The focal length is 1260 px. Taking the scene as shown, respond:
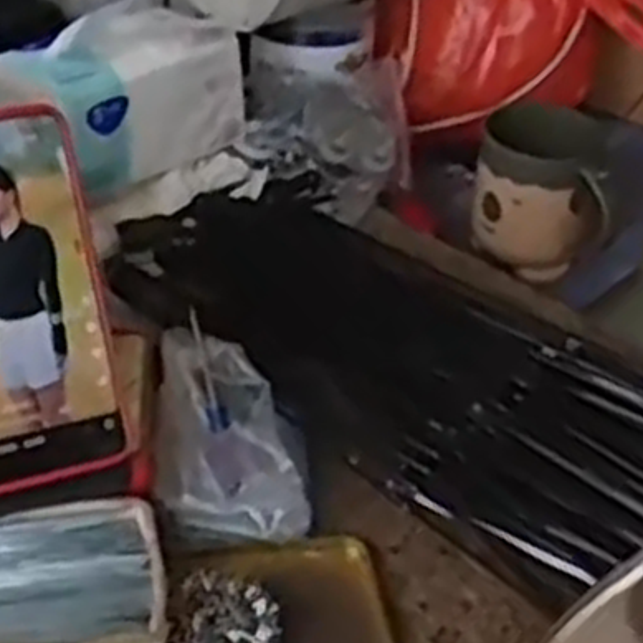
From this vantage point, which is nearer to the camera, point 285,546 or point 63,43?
point 285,546

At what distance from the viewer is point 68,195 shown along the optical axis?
565 millimetres

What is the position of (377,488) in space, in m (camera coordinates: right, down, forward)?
(0.028, 0.084, 0.646)

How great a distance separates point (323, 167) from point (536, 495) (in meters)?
0.357

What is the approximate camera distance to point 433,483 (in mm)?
626

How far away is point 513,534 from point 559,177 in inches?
13.04

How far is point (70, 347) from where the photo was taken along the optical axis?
0.561 m

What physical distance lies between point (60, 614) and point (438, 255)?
0.370m

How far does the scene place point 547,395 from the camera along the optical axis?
64.7cm

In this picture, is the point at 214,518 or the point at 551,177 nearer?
the point at 214,518

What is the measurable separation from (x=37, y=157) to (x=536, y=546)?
0.294 metres

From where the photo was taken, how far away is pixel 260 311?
0.711 metres

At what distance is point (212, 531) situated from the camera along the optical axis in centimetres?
60.1

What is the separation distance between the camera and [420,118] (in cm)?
104.7

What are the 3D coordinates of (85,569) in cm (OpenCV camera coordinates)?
(-10.6, 11.0, 56.5)

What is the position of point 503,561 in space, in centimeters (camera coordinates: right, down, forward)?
(8.6, 11.4, 61.2)

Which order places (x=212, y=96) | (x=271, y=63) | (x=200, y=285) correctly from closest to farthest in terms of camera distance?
1. (x=200, y=285)
2. (x=212, y=96)
3. (x=271, y=63)

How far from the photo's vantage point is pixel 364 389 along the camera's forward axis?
0.685 meters

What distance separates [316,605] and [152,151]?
35.8 centimetres

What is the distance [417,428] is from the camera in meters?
0.657

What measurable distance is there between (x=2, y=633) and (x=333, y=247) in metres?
0.338

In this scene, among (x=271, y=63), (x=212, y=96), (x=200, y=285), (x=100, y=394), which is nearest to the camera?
(x=100, y=394)

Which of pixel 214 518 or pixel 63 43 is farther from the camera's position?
pixel 63 43
